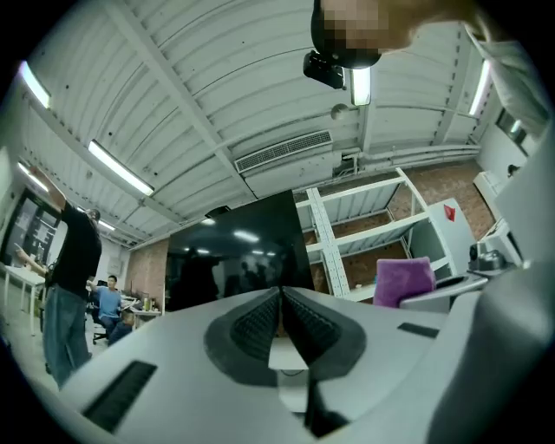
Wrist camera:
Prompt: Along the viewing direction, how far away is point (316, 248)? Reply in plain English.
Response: About 0.98 m.

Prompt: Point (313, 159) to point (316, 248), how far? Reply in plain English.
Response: Best guess: 1.19 m.

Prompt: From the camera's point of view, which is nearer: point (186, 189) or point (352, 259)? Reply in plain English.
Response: Point (352, 259) is nearer the lens.

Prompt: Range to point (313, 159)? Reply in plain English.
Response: 1.57 m.

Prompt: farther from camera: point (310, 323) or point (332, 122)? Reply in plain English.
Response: Farther: point (332, 122)

